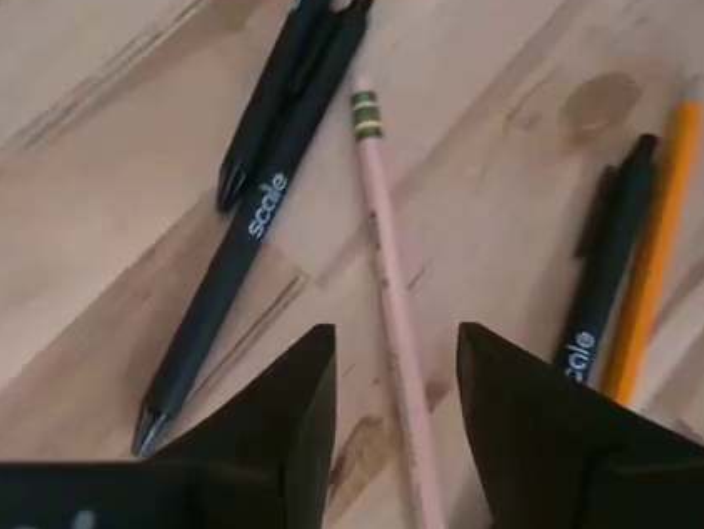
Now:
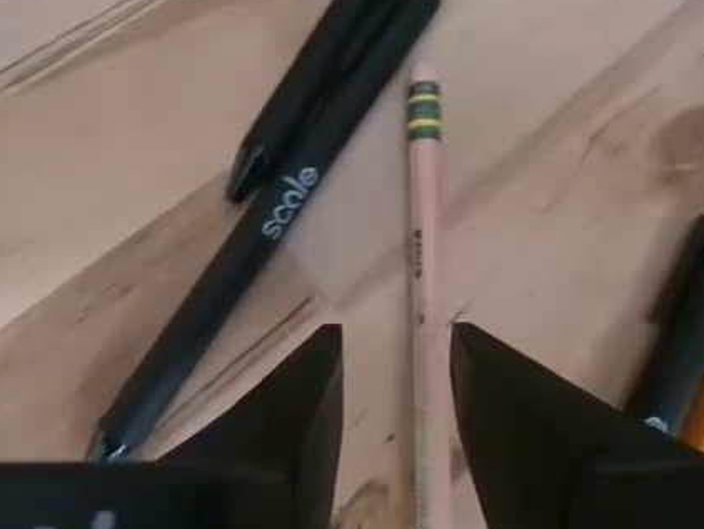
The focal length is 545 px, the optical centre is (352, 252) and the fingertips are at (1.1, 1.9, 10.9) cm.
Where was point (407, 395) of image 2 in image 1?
[384, 345]
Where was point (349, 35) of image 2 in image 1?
[296, 64]
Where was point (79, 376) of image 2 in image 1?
[119, 368]
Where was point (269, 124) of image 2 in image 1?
[241, 146]
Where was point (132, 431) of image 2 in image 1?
[169, 403]
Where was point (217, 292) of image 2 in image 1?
[220, 285]
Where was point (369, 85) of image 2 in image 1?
[318, 102]
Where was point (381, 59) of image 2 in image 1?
[325, 78]
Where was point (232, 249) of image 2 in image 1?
[226, 251]
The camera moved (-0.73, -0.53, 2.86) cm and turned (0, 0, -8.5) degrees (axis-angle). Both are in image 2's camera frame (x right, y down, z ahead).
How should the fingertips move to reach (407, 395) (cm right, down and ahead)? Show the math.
Same point in image 1: (384, 345)
Lens distortion: small
Corrected for the turn = (384, 345) rotated by (0, 0, 8.5) degrees = (370, 349)
Shift in y = 349 - 395 = -46 px
Pixels from centre = 349 - 252 = 97 px
Depth = (focal length × move down - pixels from centre × move ahead) / shift = (545 × (-0.53) - 97 × 2.86) / (-46) = (-288.85 - 277.42) / (-46) = -566.27 / (-46) = 12.3 cm
Right of the camera = (x - centre x) × depth / focal length = (407 - 352) × 12.3 / 545 = 1.2 cm
Down from the camera = (y - centre y) × depth / focal length = (395 - 252) × 12.3 / 545 = 3.2 cm
From the fingertips = (right, down, depth) - fingertips = (1.2, 3.2, 12.3) - (1.1, 1.9, 10.9) = (0.1, 1.3, 1.4) cm
Between the fingers? maybe
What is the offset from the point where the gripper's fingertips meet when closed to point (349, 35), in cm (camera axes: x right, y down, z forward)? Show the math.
Same point in image 1: (296, 64)
Lens distortion: small
Corrected for the turn = (296, 64) rotated by (0, 0, 8.5) degrees = (324, 58)
Shift in x = 324 - 349 = -25 px
Pixels from centre = 324 - 352 = -28 px
Depth = (focal length × move right - pixels from centre × move ahead) / shift = (545 × (-0.73) - (-28) × 2.86) / (-25) = (-397.85 - (-80.08)) / (-25) = -317.77 / (-25) = 12.7 cm
Right of the camera = (x - centre x) × depth / focal length = (349 - 352) × 12.7 / 545 = -0.1 cm
Down from the camera = (y - centre y) × depth / focal length = (35 - 252) × 12.7 / 545 = -5.1 cm
From the fingertips = (right, down, depth) - fingertips = (-0.1, -5.1, 12.7) - (1.1, 1.9, 10.9) = (-1.2, -7.0, 1.8) cm
Between the fingers? no
